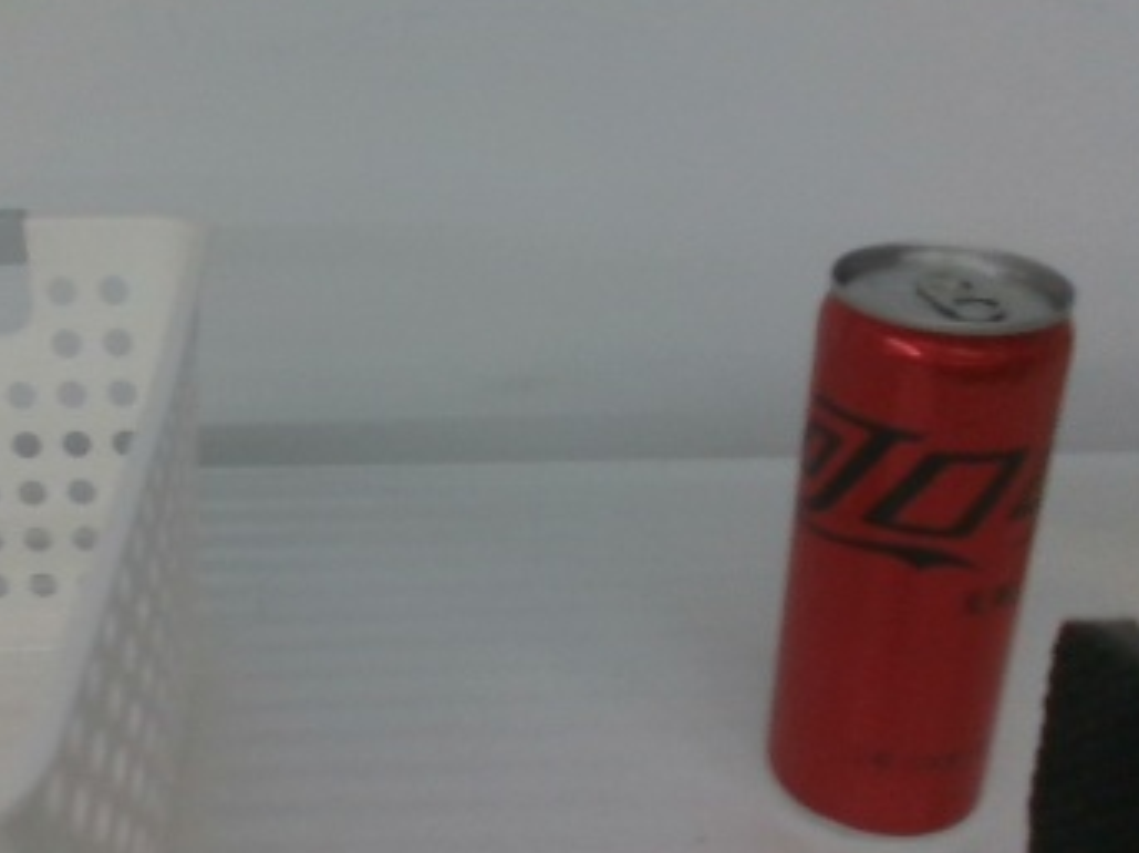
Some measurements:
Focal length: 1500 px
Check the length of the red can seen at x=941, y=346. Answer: 5.9 inches
